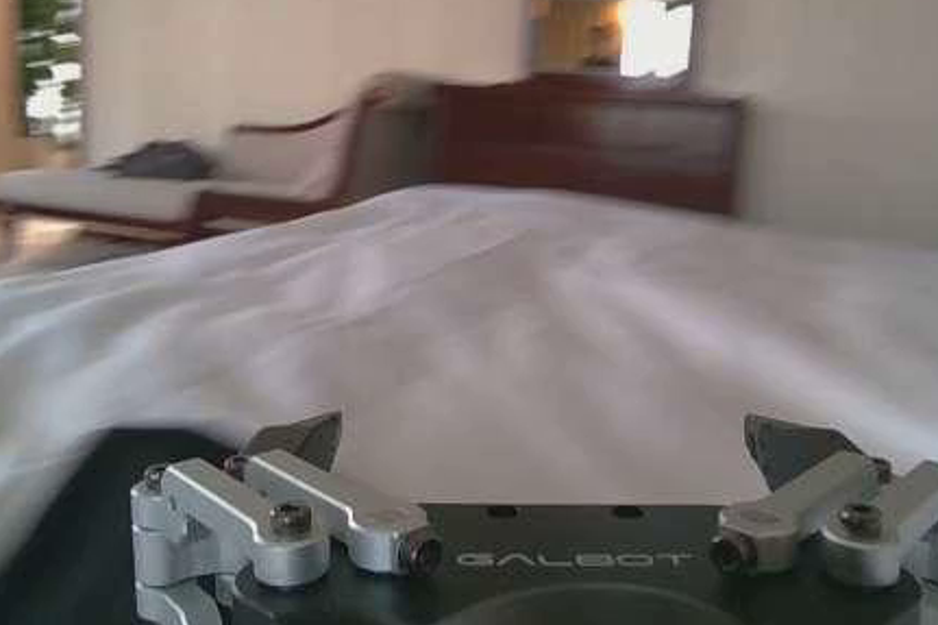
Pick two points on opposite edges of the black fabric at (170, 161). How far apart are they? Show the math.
Physical size: about 44.7 cm
Edges: (114, 161), (210, 161)
Size in the image = 210 - 114 = 96 px
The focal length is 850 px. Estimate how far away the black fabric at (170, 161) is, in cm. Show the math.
Distance = focal length * physical size / size in the image = 850 * 44.7 / 96 = 395.8 cm
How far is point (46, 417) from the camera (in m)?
0.475
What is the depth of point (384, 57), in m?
3.792
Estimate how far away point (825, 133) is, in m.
3.283
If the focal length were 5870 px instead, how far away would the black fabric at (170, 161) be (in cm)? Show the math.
Distance = focal length * physical size / size in the image = 5870 * 44.7 / 96 = 2733.2 cm
